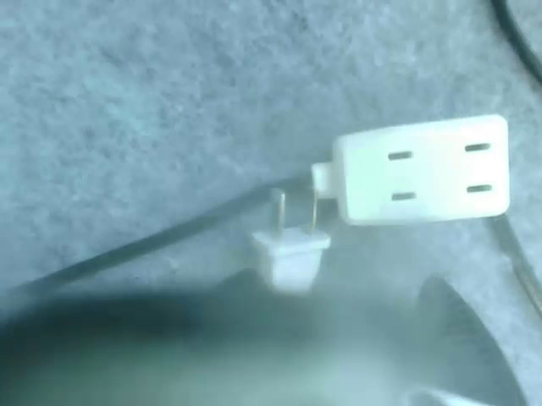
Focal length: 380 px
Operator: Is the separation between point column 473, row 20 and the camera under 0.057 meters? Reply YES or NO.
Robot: NO
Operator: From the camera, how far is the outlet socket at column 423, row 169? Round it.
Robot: 0.11 meters
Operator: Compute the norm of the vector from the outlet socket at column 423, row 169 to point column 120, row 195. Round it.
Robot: 0.09 meters
